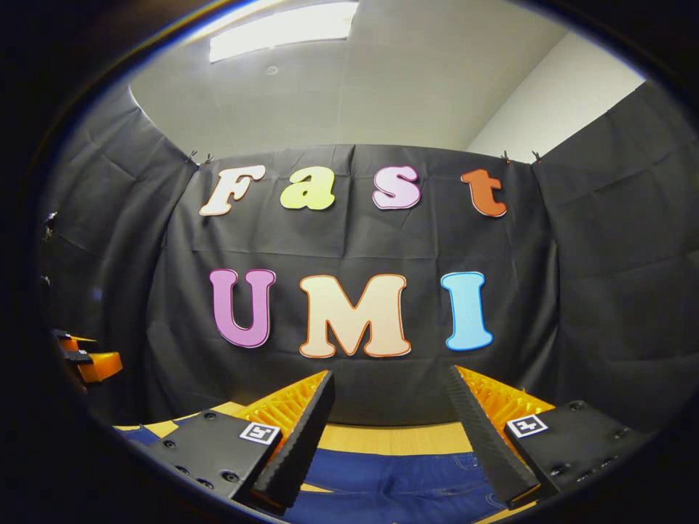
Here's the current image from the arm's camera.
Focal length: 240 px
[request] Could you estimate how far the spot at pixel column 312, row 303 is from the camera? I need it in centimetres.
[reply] Looks like 76.3cm.
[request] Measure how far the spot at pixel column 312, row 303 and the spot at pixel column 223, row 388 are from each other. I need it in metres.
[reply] Best guess: 0.609m.
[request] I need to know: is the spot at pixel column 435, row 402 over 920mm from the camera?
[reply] nope
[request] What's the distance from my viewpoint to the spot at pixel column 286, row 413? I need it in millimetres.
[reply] It's roughly 93mm from the lens.
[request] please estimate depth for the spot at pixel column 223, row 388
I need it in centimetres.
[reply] That's 71.4cm.
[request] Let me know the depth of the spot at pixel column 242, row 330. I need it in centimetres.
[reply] I'd say 74.2cm.
